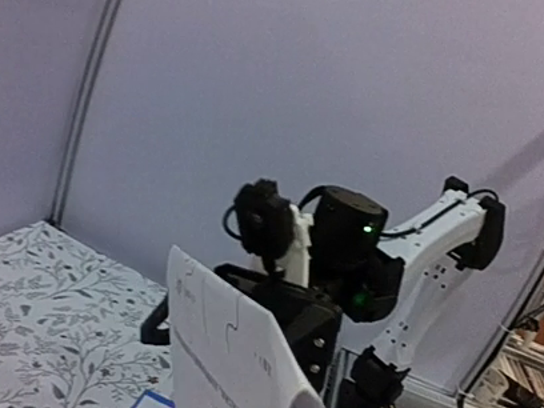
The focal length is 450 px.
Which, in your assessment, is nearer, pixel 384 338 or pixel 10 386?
pixel 10 386

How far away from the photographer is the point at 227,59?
33.98 inches

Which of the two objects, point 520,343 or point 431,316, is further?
point 520,343

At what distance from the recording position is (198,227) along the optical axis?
37.46 inches

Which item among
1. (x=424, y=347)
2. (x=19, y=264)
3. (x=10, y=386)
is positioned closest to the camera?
(x=10, y=386)

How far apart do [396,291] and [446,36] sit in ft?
1.78

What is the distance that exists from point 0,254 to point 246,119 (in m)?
0.56

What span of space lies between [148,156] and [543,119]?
31.68 inches

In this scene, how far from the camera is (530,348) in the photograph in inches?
48.49

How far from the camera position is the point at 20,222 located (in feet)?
2.95

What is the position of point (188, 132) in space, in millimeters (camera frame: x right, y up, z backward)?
(-171, 146, -913)

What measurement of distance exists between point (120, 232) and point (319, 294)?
2.522 feet

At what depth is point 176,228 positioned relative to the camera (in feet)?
3.16

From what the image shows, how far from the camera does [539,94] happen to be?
0.74 meters

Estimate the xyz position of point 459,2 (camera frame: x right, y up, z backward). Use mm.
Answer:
(348, 376, -741)

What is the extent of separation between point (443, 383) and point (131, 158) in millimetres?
847

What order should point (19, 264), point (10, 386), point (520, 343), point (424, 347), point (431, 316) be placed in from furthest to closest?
point (520, 343) → point (424, 347) → point (19, 264) → point (431, 316) → point (10, 386)

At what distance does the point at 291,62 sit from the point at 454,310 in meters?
0.59

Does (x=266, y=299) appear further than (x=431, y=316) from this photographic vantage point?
No

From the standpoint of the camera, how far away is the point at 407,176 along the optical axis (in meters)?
0.83

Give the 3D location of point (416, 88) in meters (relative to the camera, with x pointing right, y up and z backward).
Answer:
(0.268, 0.214, -0.796)

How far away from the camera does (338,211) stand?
0.38 metres

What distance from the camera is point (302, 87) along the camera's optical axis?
0.84 meters
